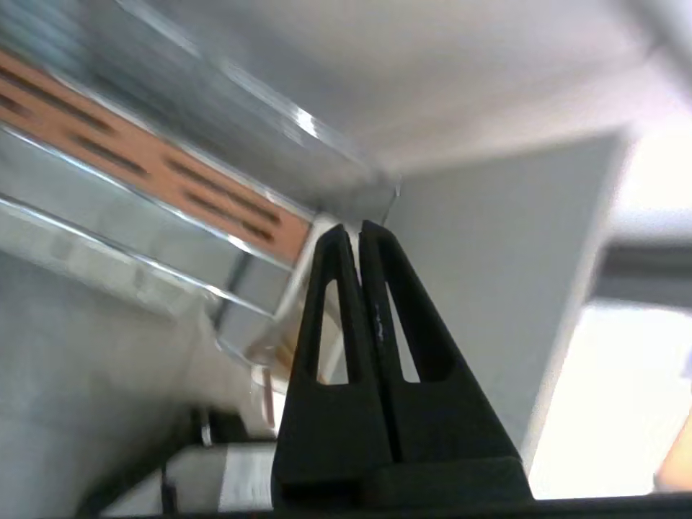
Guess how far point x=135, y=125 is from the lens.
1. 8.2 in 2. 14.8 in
2. 14.8 in
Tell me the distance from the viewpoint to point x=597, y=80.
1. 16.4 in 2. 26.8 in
1. 16.4 in
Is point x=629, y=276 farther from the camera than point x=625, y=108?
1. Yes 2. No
1. Yes
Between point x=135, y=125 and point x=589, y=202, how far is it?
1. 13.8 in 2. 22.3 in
1. 13.8 in
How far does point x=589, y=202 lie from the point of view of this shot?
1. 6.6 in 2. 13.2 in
2. 13.2 in
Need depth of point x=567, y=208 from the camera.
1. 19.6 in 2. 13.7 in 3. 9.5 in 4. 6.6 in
2. 13.7 in
